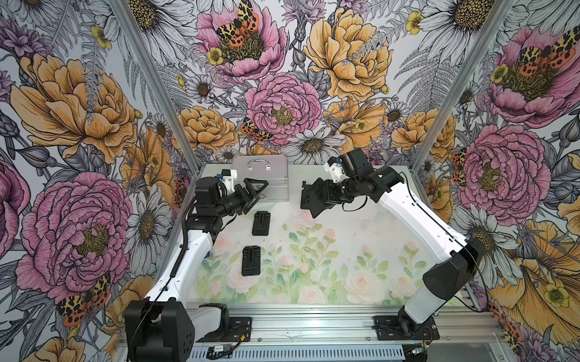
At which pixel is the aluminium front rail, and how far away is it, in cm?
(269, 322), 113.0 cm
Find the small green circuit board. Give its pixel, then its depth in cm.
(223, 351), 71.7 cm
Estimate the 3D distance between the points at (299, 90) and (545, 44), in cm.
73.9
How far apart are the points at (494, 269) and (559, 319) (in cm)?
19.9
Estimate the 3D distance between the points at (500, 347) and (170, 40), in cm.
150.4
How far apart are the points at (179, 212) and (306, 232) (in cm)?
62.6
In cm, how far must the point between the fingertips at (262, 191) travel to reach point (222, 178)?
13.8
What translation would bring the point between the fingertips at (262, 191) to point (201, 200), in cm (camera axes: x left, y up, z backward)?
13.6, -2.3, 17.5
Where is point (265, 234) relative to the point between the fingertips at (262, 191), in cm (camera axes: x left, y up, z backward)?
2.2, -18.9, -20.8
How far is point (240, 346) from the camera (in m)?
0.732
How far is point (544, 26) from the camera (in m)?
0.620
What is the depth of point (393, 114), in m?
1.039
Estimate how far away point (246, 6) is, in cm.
74.4
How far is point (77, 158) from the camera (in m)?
0.591
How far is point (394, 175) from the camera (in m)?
0.544
